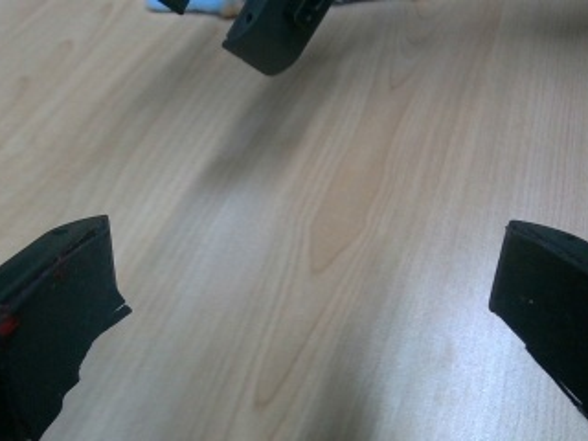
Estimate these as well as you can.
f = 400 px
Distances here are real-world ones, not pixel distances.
The distance separating pixel 228,250 and pixel 412,120 is roughly 12.6 centimeters.
Pixel 412,120 appears at a camera distance of 22.5 centimeters.
Looking at pixel 228,250 and pixel 201,50, the camera sits closer to pixel 228,250.
Measured from the camera, pixel 11,131 is 22.3 centimeters away.
